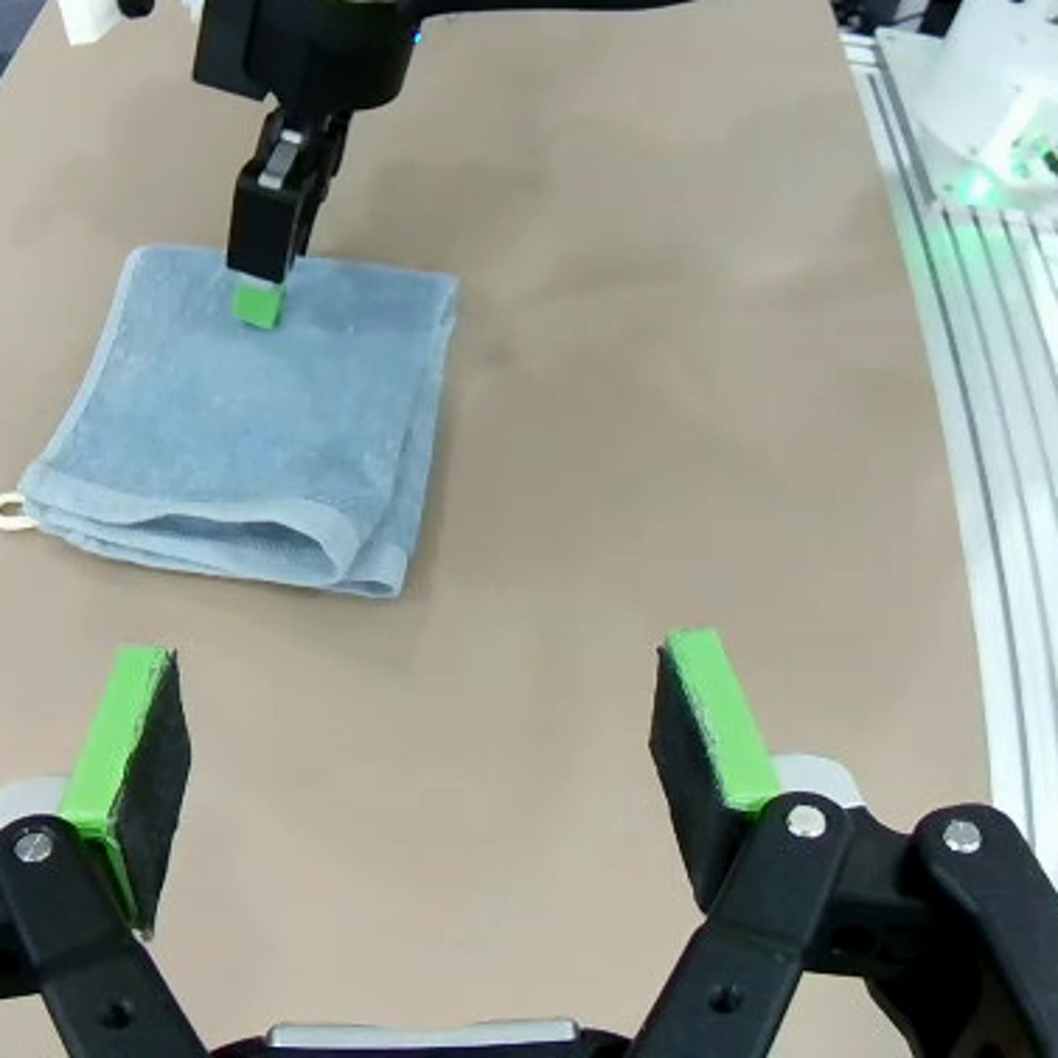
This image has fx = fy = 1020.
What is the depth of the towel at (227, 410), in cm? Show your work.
Real size ~ 18.2 cm
Opposite edges: (82, 390), (432, 440)
Size in pixels = sqrt((432 - 82)**2 + (440 - 390)**2) = 354 px
Depth = focal length * real size / size in pixels = 1020 * 18.2 / 354 = 52.4 cm
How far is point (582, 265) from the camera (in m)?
0.55
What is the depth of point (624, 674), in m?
0.42
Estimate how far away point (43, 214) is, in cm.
58.2
